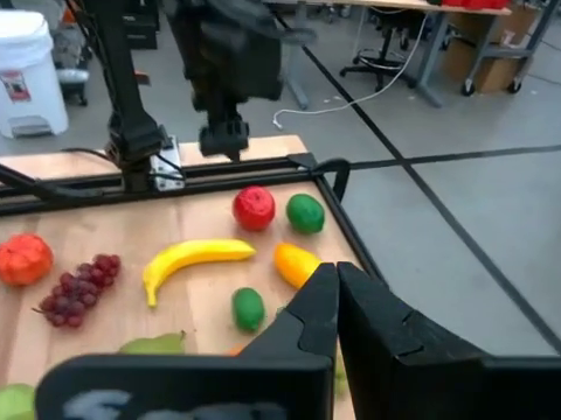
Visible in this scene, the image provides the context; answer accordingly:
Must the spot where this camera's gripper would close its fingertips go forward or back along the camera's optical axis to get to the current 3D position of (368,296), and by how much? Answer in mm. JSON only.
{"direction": "back", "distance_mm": 29}

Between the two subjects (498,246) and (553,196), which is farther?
(553,196)

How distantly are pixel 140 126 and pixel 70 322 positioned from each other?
336 mm

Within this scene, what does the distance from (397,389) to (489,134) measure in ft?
10.712

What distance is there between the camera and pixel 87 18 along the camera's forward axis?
21.79 inches

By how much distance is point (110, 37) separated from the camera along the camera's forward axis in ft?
1.849

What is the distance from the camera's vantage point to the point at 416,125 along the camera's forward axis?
2.828 metres

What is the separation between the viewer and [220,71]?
386 millimetres

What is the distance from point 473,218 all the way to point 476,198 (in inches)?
7.89

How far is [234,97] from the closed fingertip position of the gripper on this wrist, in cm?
37.5

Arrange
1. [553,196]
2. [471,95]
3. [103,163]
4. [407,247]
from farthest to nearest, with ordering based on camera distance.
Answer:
[471,95] → [553,196] → [407,247] → [103,163]

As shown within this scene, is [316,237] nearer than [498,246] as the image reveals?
Yes

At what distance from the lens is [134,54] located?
3.177 metres

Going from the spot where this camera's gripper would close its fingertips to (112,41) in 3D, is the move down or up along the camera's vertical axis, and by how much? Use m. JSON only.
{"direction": "up", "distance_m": 0.269}

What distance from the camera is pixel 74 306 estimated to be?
53.3 centimetres

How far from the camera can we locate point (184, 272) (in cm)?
63.2

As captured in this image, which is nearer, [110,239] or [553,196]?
[110,239]

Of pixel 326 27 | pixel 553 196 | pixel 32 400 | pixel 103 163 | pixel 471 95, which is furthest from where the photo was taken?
pixel 326 27

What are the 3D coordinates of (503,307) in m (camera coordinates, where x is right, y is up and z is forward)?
(1.012, -0.444, 1.659)

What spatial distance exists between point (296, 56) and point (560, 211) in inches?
86.75

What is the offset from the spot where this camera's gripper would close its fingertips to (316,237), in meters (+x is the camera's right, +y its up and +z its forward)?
(0.053, -0.033, 0.607)

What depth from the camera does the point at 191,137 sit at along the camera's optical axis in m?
2.372

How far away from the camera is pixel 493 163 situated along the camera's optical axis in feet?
8.335

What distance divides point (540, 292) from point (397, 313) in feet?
6.932

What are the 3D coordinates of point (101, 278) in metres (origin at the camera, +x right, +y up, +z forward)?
(-0.268, -0.102, 0.574)

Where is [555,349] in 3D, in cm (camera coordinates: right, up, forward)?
(116.0, -58.9, 152.1)

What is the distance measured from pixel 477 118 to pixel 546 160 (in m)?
0.625
